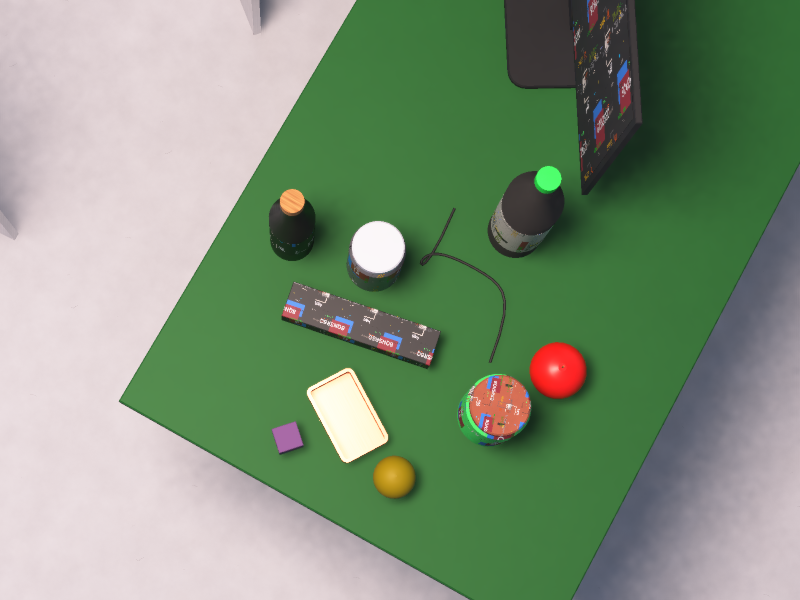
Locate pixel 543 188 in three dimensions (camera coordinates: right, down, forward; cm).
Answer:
(17.2, -13.3, 194.5)

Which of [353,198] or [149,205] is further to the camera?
[149,205]

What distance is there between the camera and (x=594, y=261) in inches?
88.34

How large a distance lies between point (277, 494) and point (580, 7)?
42.80 inches

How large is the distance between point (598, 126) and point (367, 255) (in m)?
0.336

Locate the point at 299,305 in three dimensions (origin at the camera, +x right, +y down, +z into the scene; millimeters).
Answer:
(-134, 7, 2167)

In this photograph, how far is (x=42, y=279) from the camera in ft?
9.381

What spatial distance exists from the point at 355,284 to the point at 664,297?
42.7 centimetres

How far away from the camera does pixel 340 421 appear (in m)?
2.180

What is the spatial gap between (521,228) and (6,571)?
48.01 inches

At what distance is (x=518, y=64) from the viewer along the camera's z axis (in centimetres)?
227.4

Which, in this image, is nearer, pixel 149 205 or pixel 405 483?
pixel 405 483

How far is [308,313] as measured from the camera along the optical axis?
7.106 feet

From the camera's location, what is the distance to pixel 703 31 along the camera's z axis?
2.311 metres

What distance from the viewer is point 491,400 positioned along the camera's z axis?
2.063 metres

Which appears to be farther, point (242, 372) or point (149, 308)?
point (149, 308)

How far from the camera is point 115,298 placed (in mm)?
2862
